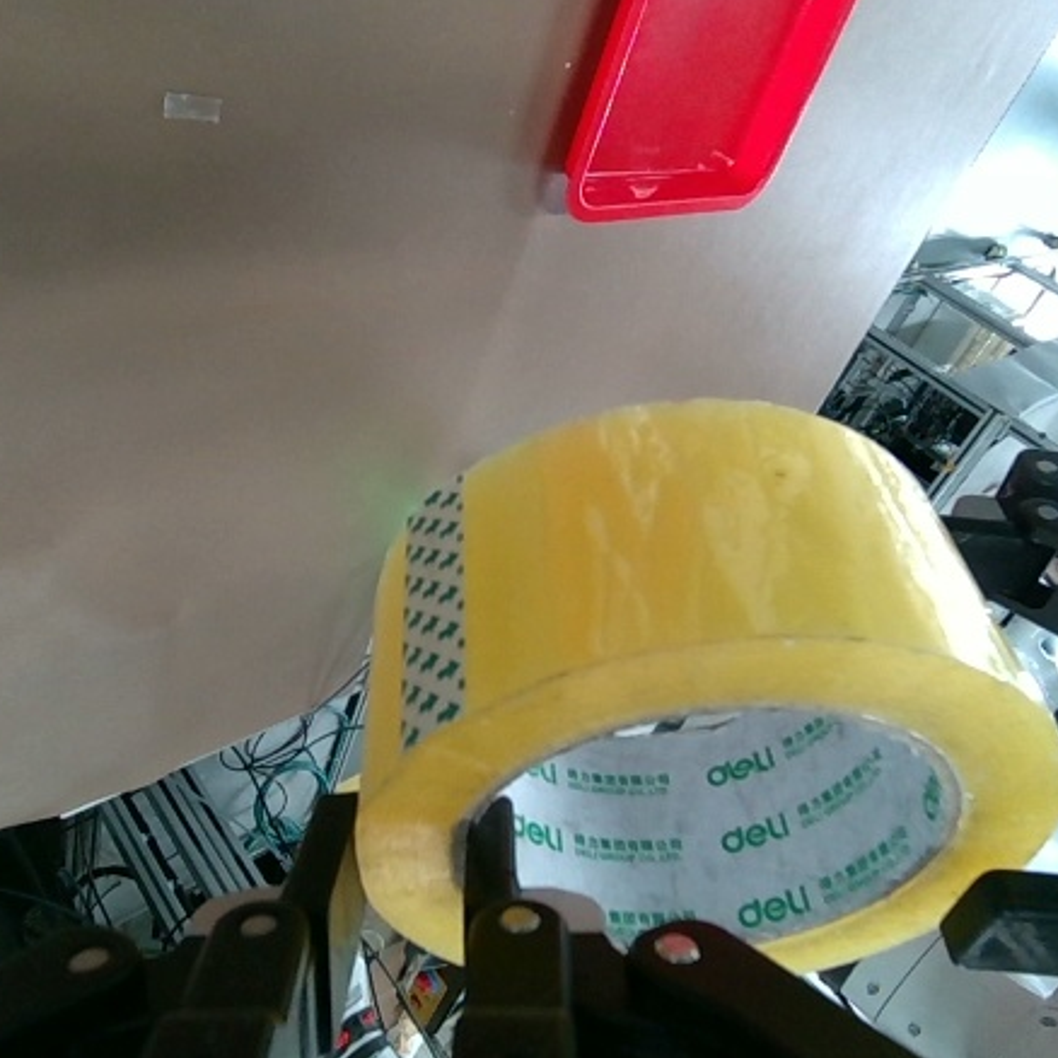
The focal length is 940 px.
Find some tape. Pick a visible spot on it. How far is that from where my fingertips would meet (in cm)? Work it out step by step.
Where the fingertips would meet: at (415, 847), depth ≈ 16.4 cm
Tape: at (733, 568), depth ≈ 11.5 cm
Ahead = object depth - fingertip depth = 11.5 - 16.4 = -4.9 cm
Right of the fingertips ≈ 4.2 cm
Down from the fingertips ≈ -5.3 cm
Straight-line distance = √(ahead² + right² + down²) = √((-4.9)² + 4.2² + (-5.3)²) = 8.4 cm
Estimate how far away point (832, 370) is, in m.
1.36
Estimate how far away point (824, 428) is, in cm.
13.8
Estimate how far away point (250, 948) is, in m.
0.11
